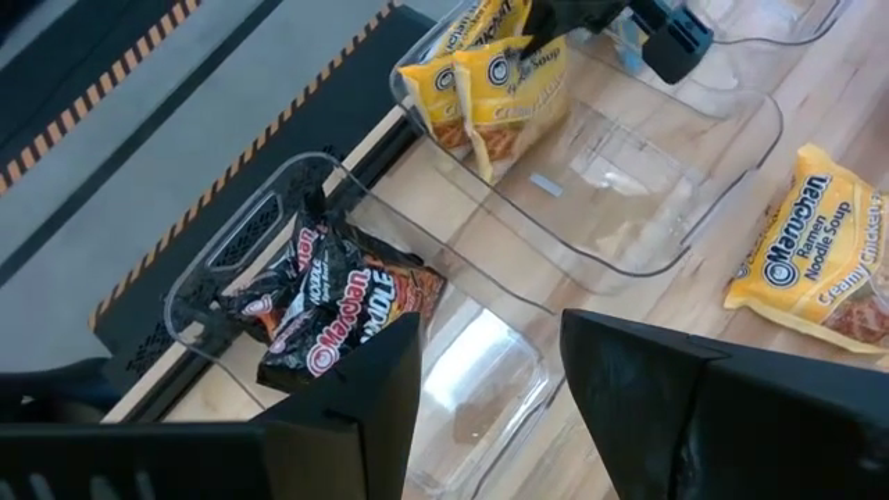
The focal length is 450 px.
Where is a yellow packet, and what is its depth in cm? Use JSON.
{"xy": [810, 282], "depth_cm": 33.5}
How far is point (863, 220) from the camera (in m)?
0.339
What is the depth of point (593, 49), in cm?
46.5
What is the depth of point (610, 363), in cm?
8.0
